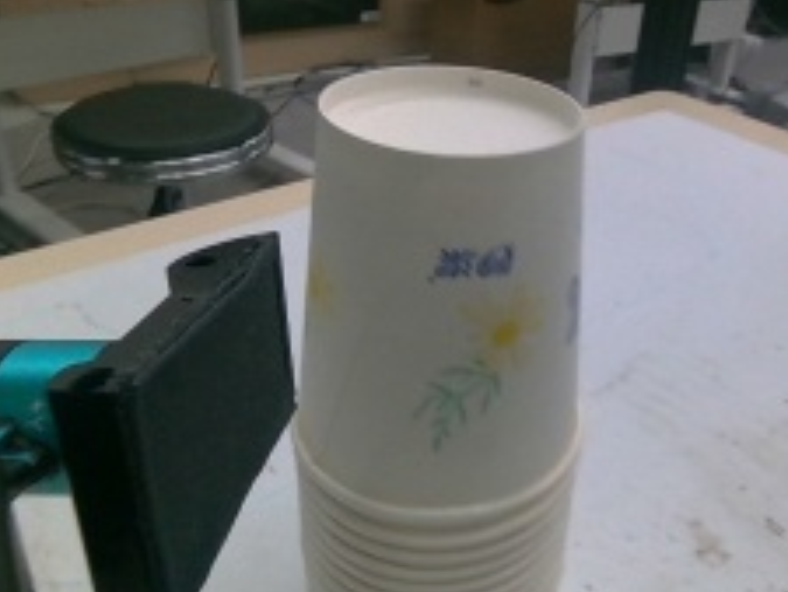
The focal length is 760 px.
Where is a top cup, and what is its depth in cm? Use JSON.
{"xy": [436, 422], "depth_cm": 15.2}
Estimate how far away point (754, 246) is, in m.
0.50
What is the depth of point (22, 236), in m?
1.57
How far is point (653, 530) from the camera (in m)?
0.29
